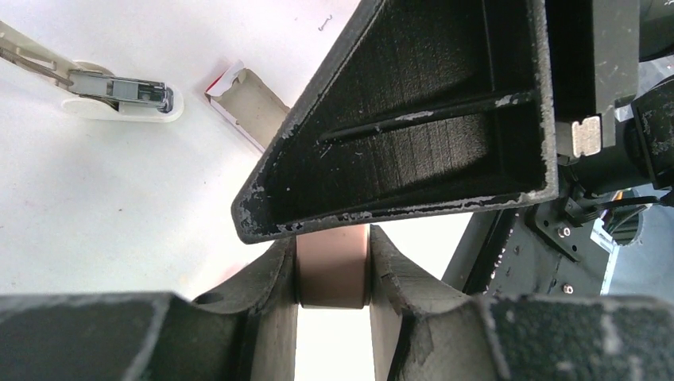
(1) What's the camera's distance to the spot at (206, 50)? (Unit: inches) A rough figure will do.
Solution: 10
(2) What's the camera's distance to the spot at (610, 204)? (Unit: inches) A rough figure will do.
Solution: 14
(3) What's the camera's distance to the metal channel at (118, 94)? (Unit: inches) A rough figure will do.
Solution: 8
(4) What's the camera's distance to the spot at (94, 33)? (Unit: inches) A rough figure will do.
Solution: 9
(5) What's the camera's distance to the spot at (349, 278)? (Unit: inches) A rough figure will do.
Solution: 3
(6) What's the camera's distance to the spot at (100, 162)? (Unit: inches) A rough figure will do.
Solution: 8
